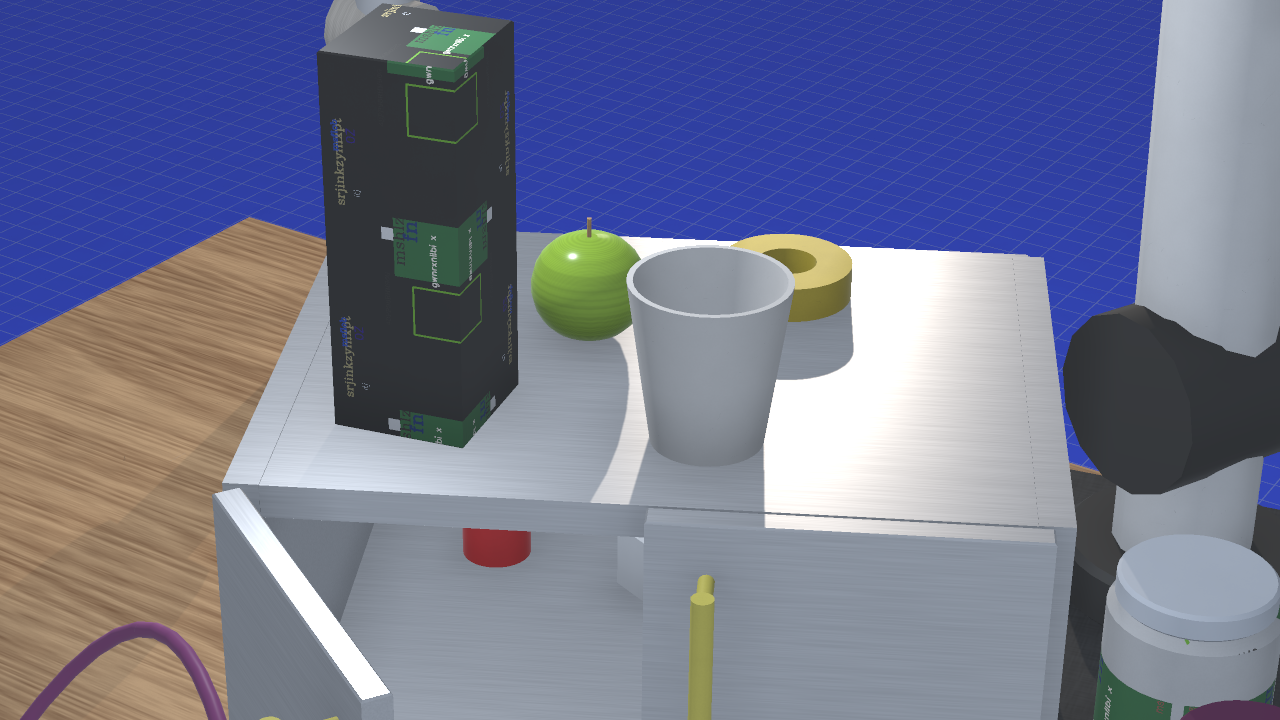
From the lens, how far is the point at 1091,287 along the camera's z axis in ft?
12.68

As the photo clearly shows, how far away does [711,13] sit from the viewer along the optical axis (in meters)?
4.91

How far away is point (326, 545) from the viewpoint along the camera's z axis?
1.38 metres

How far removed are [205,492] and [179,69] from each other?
123.74 inches

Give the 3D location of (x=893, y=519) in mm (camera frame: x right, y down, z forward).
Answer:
(116, 73, 1184)

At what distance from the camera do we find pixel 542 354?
4.347ft

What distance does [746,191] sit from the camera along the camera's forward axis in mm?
4167

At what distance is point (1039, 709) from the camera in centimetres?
120.6

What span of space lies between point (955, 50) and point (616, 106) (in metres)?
0.68

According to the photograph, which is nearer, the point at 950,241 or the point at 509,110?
the point at 509,110

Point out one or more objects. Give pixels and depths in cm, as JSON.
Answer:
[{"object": "jar", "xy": [1187, 629], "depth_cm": 127.6}, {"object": "box", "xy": [420, 221], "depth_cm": 118.8}]

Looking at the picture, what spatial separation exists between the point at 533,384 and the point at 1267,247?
0.40 m

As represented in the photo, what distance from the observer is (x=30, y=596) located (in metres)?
1.48

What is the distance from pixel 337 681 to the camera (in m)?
1.07

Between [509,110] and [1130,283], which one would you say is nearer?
[509,110]

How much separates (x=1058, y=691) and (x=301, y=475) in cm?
36.9

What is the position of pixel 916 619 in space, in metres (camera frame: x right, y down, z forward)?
(0.127, 0.119, 1.189)
